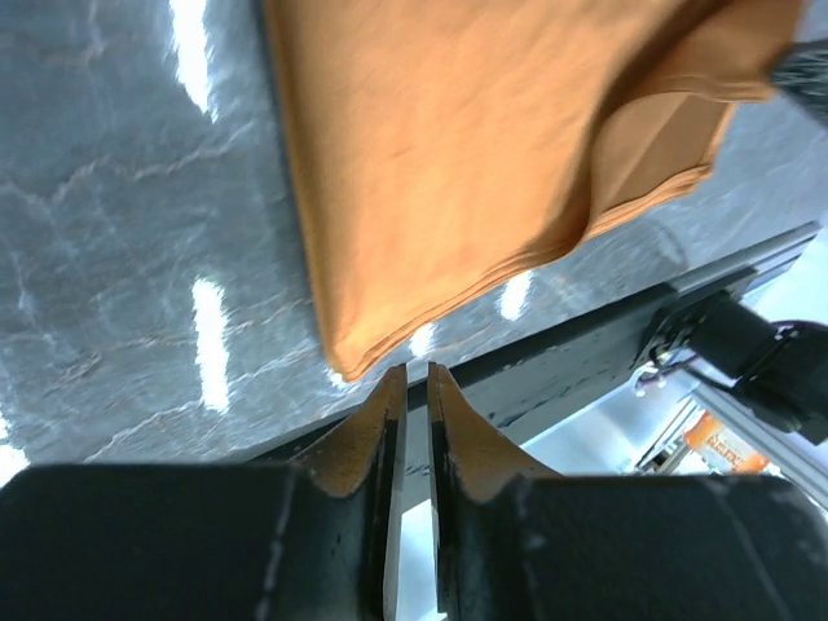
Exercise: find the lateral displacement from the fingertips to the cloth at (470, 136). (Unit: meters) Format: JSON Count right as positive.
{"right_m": 0.018}
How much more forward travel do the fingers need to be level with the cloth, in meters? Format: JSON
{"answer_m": 0.069}
